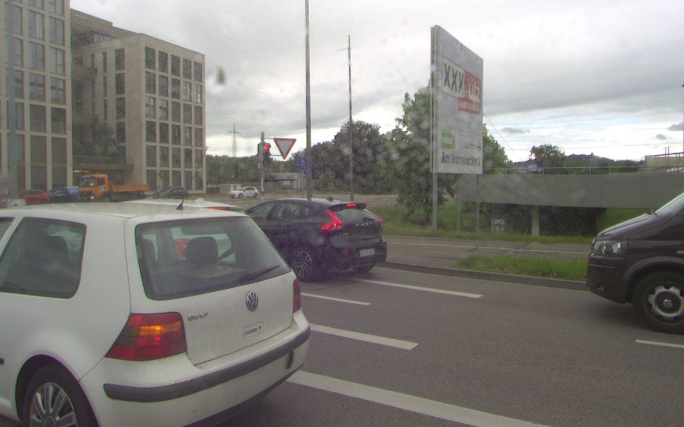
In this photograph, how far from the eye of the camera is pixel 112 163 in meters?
69.1

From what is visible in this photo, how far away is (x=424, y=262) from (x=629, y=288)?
468cm

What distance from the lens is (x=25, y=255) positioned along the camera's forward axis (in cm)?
318

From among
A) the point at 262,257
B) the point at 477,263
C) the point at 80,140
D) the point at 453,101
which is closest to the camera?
the point at 262,257

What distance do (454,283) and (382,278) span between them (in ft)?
4.14

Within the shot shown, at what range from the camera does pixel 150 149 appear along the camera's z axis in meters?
73.2

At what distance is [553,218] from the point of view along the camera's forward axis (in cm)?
3088

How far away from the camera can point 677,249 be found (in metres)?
5.91

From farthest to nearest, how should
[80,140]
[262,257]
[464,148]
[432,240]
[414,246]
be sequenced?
[80,140] > [464,148] > [432,240] > [414,246] > [262,257]

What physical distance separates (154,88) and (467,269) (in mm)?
73126

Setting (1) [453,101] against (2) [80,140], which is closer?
(1) [453,101]

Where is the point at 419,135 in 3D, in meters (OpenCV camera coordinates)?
(4.68, -4.57, 30.98)

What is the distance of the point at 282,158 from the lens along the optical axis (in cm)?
1760

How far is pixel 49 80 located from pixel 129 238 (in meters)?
66.5

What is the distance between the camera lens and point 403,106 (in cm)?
3274

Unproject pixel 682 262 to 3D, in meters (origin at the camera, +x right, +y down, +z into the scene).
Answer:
(3.71, 0.50, 5.85)

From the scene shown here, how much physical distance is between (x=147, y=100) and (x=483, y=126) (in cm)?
6392

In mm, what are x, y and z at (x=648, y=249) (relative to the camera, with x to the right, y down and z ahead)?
(3483, 393, 6050)

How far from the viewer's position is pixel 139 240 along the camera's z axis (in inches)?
99.2

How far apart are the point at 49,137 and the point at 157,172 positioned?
59.9ft

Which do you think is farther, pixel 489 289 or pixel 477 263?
pixel 477 263

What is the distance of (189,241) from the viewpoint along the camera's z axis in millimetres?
3042

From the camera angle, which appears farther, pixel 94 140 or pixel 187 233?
pixel 94 140
